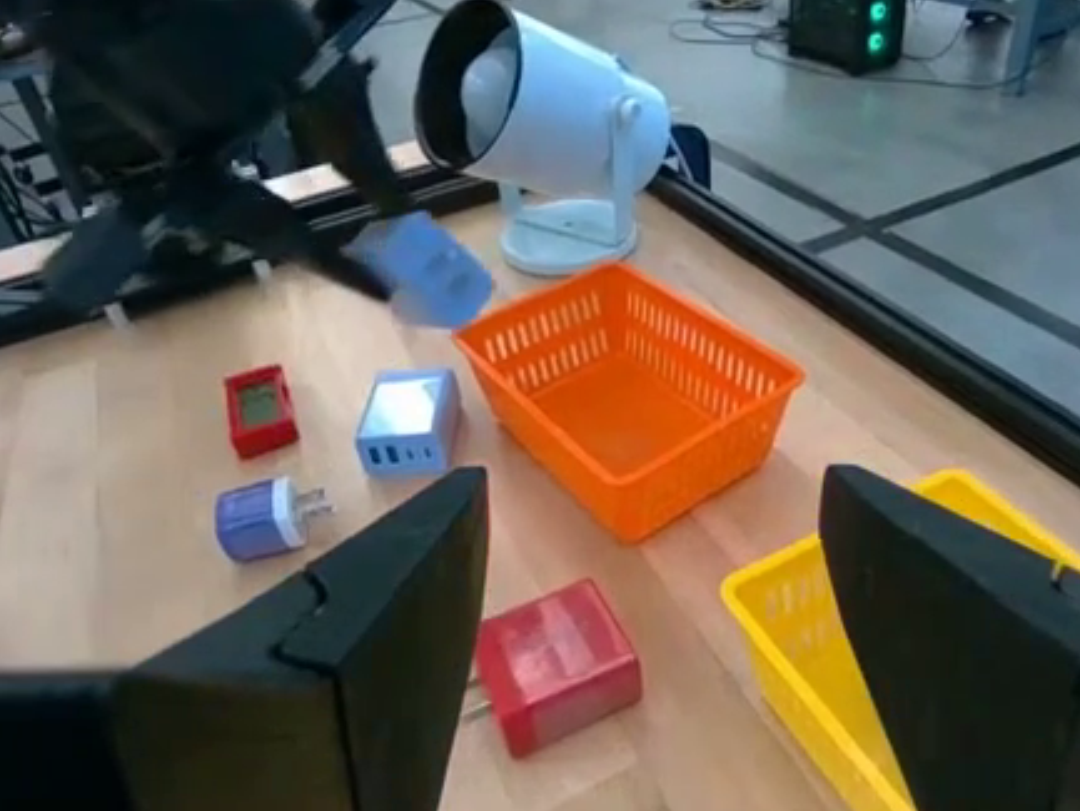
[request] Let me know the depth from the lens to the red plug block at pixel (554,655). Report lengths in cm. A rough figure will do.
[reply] 30cm
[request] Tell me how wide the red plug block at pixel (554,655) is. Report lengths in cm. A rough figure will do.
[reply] 5cm
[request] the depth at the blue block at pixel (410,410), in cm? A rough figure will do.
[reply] 43cm
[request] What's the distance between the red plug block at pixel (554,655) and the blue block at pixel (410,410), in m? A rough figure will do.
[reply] 0.17m
